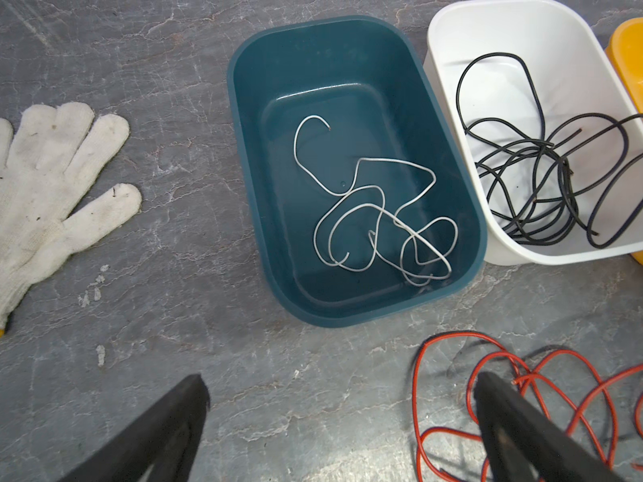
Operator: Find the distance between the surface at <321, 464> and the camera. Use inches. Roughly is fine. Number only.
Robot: 8
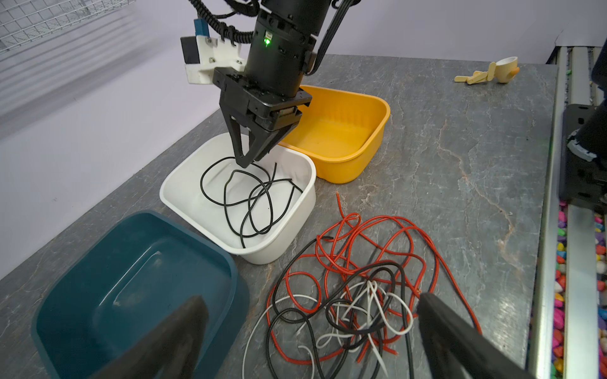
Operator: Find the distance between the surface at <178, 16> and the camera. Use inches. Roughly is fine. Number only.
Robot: 21
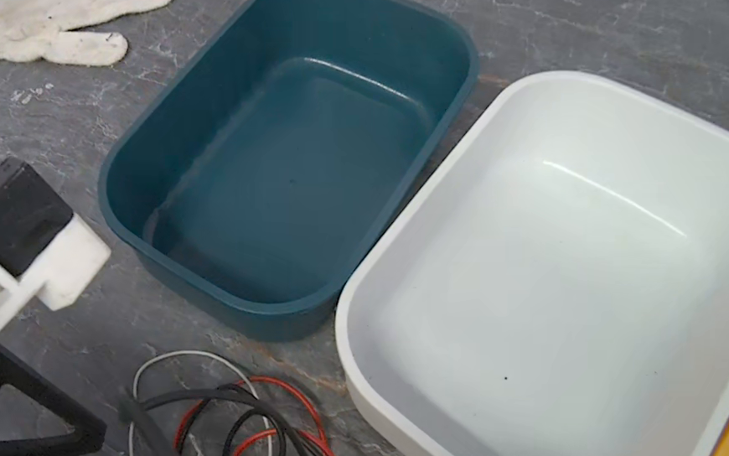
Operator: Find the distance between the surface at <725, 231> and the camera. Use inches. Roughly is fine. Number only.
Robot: 15
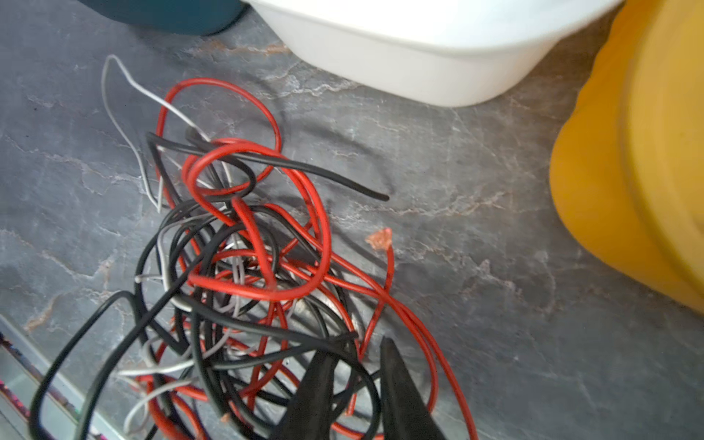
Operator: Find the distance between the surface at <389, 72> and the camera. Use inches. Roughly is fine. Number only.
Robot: 4
